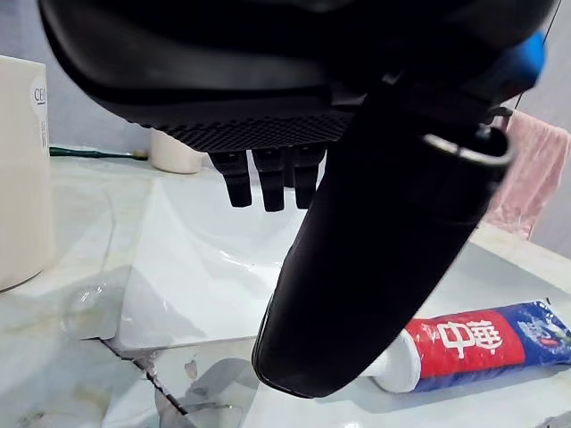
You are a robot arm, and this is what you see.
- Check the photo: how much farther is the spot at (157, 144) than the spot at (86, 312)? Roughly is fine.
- 269 mm.
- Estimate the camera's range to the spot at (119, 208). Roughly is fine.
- 266 mm.
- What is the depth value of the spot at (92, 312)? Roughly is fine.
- 144 mm.
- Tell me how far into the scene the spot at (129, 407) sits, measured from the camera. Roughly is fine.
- 106 mm.
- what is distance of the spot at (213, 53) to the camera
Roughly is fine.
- 46 mm.
